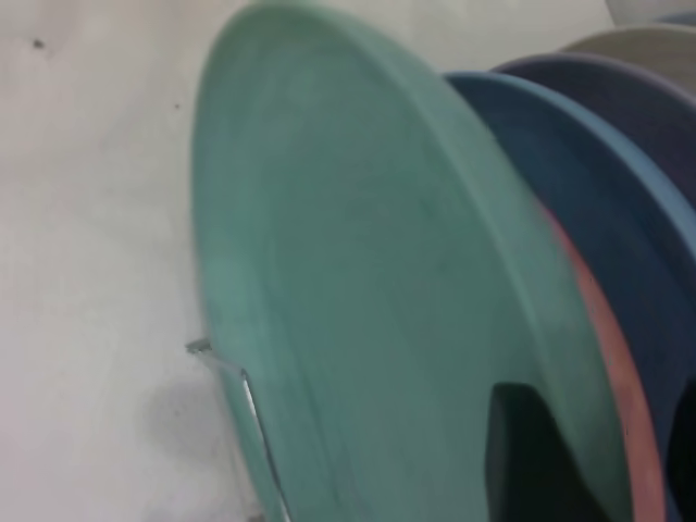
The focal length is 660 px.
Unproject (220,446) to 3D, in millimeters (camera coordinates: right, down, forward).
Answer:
(-58, 85, 315)

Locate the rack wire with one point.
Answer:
[245, 381]

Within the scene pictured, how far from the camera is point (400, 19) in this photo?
0.386 metres

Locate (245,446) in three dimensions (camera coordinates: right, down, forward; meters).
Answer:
(-0.045, 0.084, 0.311)

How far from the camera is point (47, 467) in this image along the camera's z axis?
29.2 cm

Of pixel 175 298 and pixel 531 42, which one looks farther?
pixel 531 42

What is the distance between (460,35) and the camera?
397 mm

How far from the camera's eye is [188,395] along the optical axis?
0.315m

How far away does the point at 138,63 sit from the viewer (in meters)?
0.333

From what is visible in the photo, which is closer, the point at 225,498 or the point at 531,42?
the point at 225,498

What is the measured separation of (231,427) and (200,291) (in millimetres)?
67

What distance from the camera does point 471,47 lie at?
1.307 ft

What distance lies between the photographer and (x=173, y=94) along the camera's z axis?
0.336 metres

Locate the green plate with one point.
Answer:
[359,273]

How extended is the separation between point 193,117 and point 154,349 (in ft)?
0.385

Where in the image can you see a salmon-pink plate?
(614,359)

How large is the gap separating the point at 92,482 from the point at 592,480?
0.252 m

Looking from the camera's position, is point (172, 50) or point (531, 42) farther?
point (531, 42)

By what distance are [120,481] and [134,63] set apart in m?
0.201

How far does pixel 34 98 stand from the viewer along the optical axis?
31.5cm
